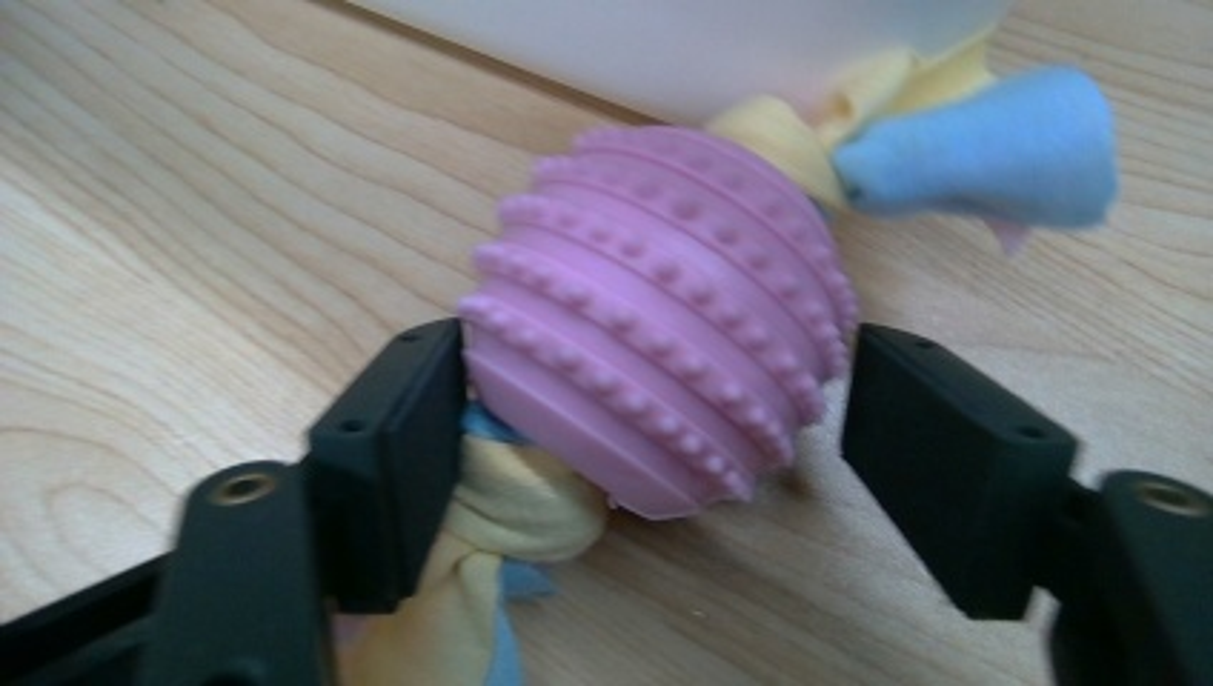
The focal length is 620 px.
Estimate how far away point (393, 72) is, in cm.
15.6
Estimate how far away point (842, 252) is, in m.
0.131
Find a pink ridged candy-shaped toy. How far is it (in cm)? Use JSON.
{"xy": [659, 310], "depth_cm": 7.3}
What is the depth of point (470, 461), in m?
0.083
